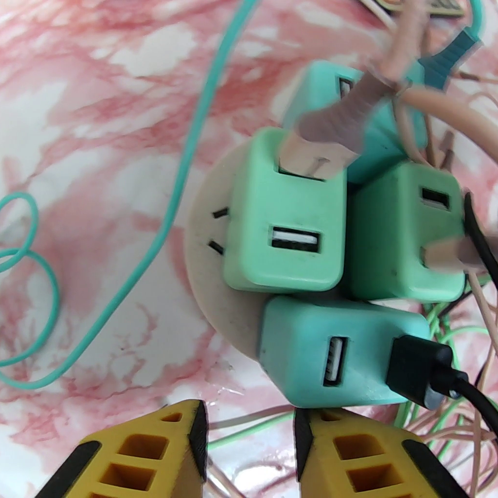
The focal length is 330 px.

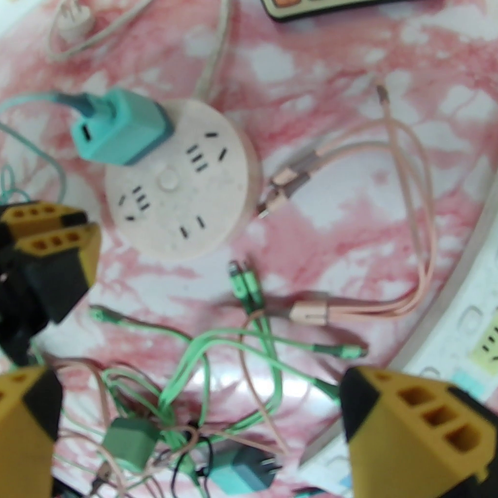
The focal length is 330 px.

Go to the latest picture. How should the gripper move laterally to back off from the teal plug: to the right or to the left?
right

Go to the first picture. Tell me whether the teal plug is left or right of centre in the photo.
right

